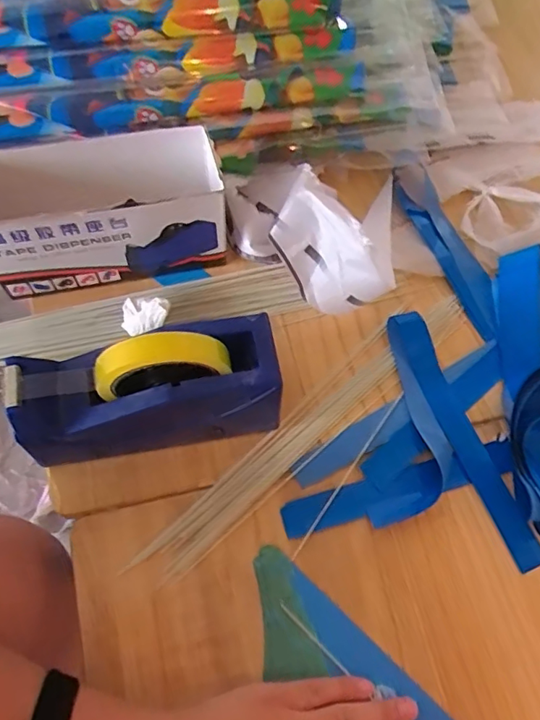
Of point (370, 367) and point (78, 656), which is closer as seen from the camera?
point (78, 656)

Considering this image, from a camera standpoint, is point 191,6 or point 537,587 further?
point 191,6

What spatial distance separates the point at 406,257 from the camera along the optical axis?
54.0 cm

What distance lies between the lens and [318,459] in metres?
0.457

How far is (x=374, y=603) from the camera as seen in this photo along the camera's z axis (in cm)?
41.1

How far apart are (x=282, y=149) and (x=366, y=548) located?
39.8 cm

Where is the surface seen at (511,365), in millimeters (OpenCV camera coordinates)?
(229, 6, 503)

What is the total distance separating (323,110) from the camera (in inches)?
21.73

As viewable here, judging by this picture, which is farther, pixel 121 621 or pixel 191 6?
pixel 191 6

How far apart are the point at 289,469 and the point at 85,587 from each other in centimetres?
18.6

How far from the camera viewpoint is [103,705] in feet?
1.086

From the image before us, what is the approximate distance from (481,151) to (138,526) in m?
0.536

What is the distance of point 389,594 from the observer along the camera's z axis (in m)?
0.414

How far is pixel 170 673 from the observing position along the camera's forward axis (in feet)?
1.241

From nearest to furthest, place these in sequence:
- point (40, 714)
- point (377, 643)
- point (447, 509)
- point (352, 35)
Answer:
point (40, 714)
point (377, 643)
point (447, 509)
point (352, 35)

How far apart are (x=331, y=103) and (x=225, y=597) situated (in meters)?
0.480

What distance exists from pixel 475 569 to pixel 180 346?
0.299m

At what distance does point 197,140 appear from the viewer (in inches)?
18.81

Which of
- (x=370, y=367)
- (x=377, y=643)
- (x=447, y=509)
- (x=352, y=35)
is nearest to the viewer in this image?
(x=377, y=643)

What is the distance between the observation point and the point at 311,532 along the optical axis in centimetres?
43.1

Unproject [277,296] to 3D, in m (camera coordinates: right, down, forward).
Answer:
(0.008, -0.062, 0.528)

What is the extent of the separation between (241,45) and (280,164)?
0.122 meters

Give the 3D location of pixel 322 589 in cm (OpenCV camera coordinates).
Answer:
(4.2, 18.3, 41.3)
